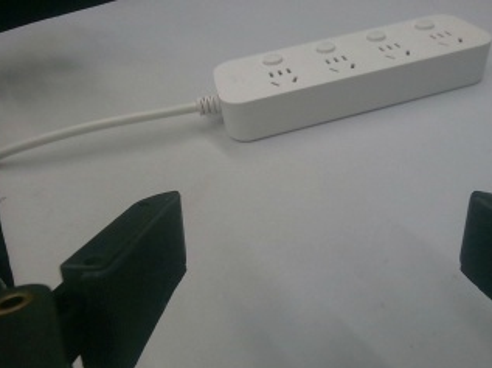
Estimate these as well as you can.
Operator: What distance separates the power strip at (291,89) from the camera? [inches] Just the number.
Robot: 8.6
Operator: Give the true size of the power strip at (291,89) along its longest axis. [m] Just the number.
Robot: 0.194
